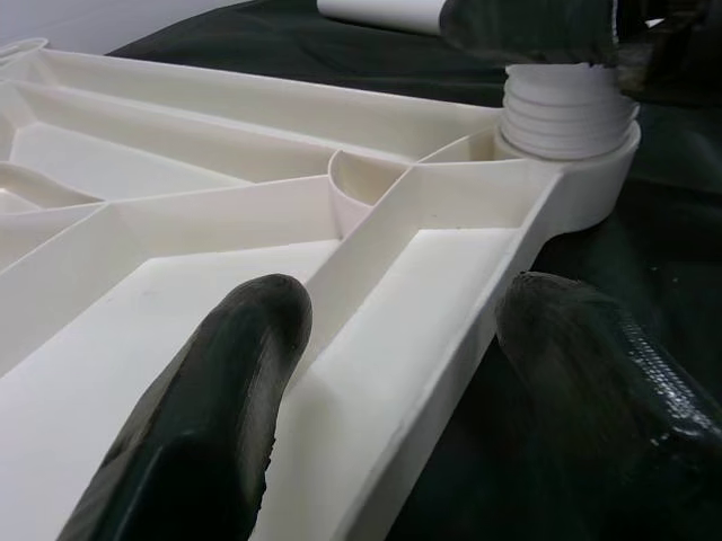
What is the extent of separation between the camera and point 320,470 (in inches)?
4.12

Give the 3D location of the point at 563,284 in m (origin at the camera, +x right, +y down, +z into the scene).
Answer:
(0.036, 0.003, 0.084)

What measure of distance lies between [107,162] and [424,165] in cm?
18.3

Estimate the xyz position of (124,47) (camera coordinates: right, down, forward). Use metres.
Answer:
(-0.213, -0.195, 0.401)

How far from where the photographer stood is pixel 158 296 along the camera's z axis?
16.8cm

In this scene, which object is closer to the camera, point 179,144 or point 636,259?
point 636,259

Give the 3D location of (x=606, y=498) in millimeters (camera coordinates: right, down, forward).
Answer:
(34, 32, 64)

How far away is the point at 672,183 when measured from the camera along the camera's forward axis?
0.183m

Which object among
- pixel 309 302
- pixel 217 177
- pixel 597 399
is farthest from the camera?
pixel 217 177

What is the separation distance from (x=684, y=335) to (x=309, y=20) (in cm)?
36.3

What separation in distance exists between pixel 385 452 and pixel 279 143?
15.6 centimetres

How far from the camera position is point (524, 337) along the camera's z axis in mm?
89

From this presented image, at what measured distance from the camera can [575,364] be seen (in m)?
0.071

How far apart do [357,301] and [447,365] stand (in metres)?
0.048

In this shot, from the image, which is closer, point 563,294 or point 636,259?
point 563,294

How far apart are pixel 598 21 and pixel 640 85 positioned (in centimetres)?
2.4

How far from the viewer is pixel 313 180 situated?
172mm

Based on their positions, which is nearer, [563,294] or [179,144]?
[563,294]

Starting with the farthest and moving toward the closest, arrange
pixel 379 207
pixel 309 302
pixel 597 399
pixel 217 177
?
pixel 217 177 → pixel 379 207 → pixel 309 302 → pixel 597 399

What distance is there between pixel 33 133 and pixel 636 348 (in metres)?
0.348

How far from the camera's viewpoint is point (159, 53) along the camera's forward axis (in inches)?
14.59

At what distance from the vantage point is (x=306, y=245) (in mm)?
179

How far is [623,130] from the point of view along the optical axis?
15.7cm
